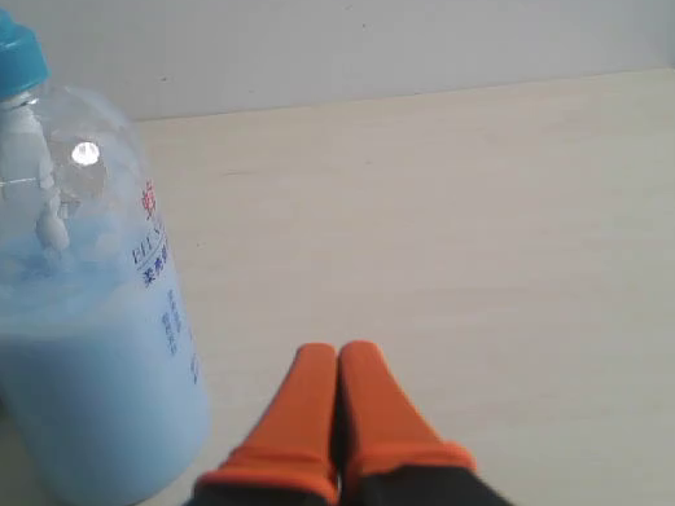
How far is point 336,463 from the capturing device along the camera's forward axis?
0.107 m

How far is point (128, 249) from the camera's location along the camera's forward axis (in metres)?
0.244

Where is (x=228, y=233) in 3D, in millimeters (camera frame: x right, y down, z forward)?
(-83, -15, 486)

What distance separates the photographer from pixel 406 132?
603mm

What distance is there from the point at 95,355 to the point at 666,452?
26.5 centimetres

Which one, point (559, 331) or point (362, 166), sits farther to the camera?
point (362, 166)

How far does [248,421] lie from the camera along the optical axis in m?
0.345

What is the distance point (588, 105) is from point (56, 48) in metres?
0.524

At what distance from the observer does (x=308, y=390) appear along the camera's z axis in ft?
0.322

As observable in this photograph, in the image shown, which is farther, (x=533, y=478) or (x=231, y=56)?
(x=231, y=56)

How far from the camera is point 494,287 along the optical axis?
0.417 metres

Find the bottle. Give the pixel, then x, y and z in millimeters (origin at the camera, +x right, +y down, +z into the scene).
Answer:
(73, 317), at (-98, 24, 240)

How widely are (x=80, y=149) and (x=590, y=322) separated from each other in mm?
300

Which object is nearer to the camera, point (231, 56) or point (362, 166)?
point (362, 166)

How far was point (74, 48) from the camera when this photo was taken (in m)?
0.619

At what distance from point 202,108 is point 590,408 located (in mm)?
485

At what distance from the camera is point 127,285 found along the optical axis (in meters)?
0.249

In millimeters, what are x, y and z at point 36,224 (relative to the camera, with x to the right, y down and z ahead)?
(-104, -10, 221)
